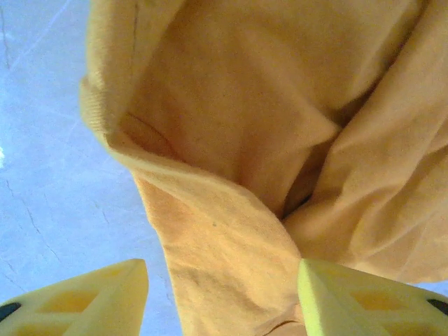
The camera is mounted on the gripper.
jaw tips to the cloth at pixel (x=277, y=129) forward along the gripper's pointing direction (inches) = 2
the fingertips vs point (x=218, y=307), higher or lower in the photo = higher
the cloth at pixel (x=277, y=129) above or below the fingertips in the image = above
